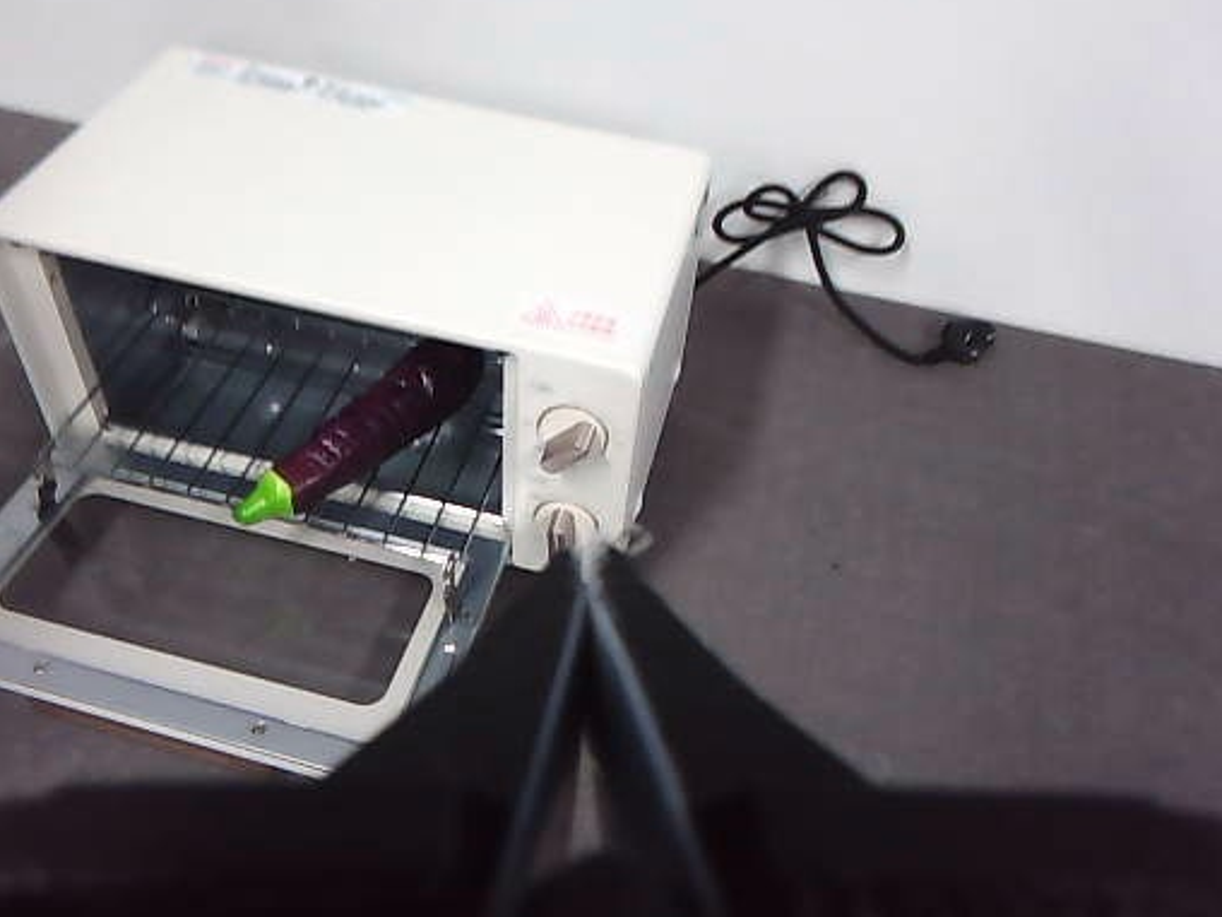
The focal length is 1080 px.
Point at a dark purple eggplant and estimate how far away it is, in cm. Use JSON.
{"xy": [371, 424], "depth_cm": 59.7}
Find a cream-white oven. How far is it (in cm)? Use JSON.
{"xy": [381, 176], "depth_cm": 61.6}
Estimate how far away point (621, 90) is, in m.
0.837
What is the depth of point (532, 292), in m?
0.550
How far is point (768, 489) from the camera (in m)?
0.741
